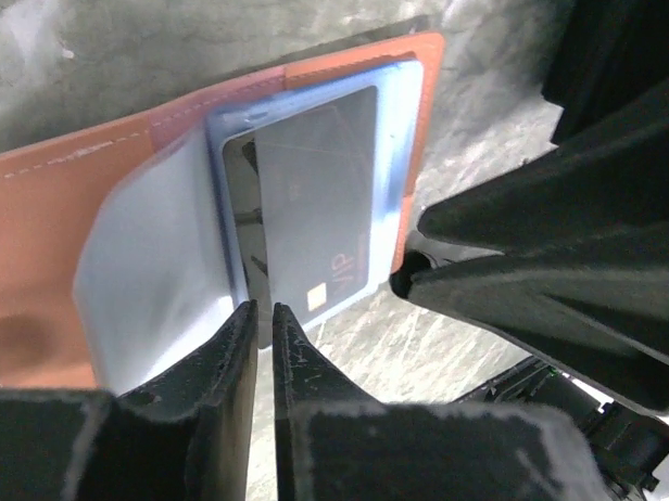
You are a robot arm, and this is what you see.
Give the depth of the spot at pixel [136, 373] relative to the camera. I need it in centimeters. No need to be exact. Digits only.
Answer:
13
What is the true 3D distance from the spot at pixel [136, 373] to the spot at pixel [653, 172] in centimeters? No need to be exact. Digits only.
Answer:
16
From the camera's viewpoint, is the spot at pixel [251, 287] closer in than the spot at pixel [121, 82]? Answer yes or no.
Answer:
no
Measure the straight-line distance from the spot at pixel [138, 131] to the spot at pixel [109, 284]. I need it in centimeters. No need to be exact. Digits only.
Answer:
4
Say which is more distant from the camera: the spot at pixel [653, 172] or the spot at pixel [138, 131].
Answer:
spot at pixel [653, 172]
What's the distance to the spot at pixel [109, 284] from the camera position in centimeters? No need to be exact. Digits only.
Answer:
11
